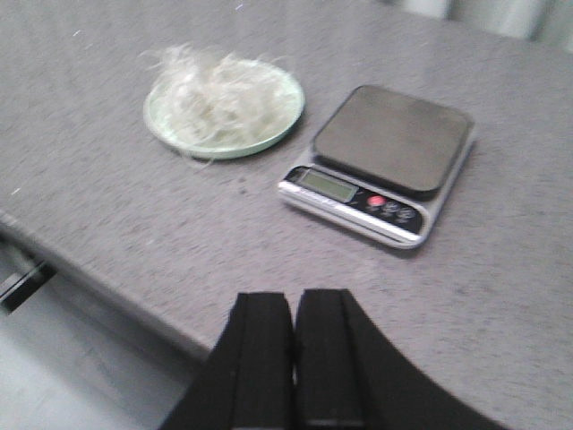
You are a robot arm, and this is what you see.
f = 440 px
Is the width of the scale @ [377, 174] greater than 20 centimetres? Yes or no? no
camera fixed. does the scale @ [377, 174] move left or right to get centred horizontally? left
